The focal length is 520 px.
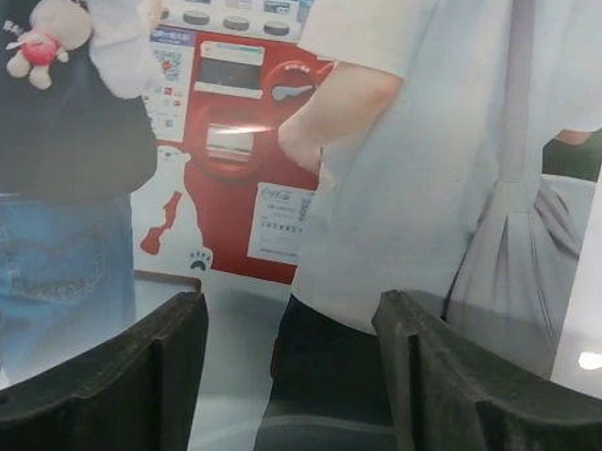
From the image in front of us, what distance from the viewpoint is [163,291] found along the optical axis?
16.1 centimetres

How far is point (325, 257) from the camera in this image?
0.151m

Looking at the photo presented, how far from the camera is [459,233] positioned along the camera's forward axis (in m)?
0.137

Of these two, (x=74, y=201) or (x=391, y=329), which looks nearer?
(x=391, y=329)

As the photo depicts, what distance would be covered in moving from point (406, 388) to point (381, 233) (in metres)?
0.046

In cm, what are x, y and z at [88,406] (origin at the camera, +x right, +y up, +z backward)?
(-3.0, -2.6, -7.3)

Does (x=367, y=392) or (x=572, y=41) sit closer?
(x=572, y=41)

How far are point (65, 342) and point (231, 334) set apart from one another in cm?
6.2

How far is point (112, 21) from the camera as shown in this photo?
156 mm

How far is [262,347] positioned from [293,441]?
3.1 cm

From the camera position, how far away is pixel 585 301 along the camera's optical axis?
0.127 m

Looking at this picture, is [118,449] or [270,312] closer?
[118,449]

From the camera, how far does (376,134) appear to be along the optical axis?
14.1 cm

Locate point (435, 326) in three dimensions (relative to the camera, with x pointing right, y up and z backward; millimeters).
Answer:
(29, -22, -109)

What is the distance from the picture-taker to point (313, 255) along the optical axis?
0.501ft

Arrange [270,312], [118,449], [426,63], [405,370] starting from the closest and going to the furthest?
[118,449], [405,370], [426,63], [270,312]

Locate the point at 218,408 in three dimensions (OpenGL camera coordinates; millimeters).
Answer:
(-26, -58, -162)

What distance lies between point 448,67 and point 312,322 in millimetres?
82

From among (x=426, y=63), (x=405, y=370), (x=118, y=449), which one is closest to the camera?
(x=118, y=449)

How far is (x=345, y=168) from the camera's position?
0.479ft

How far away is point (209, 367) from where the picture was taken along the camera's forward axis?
159 mm

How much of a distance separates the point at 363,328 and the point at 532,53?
0.087 m

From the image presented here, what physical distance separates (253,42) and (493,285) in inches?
3.86
